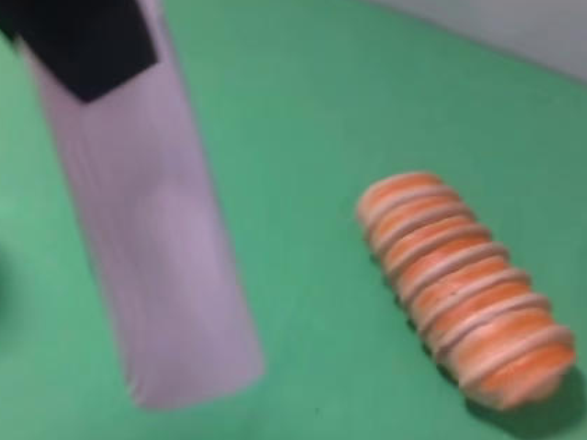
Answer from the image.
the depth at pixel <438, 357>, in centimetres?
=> Pixel <438, 357> sits 42.0 cm from the camera.
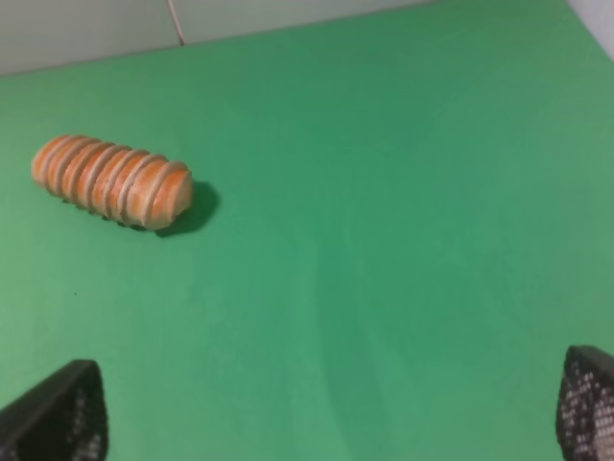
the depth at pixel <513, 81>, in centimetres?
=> Pixel <513, 81> sits 53.7 cm from the camera.
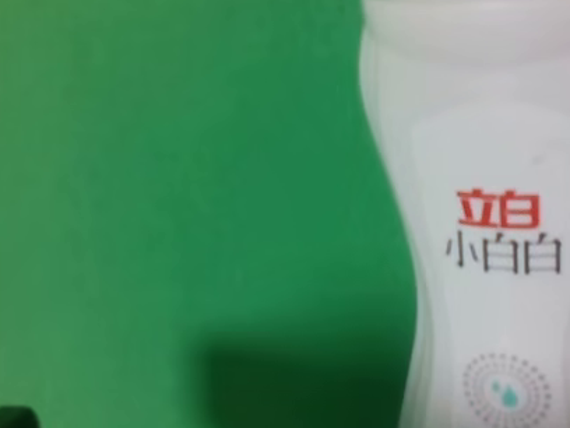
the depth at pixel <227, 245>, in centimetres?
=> Pixel <227, 245> sits 13.3 cm from the camera.
